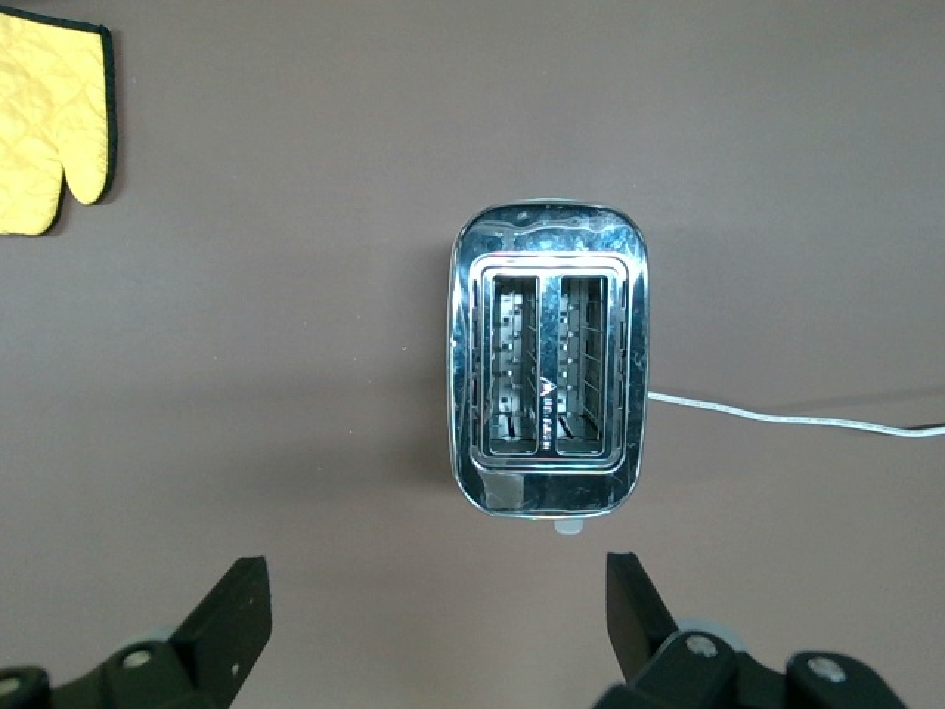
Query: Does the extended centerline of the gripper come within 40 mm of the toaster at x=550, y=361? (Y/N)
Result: N.
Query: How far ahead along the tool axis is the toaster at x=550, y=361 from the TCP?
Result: 279 mm.
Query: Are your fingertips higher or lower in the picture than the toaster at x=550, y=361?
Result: Lower.
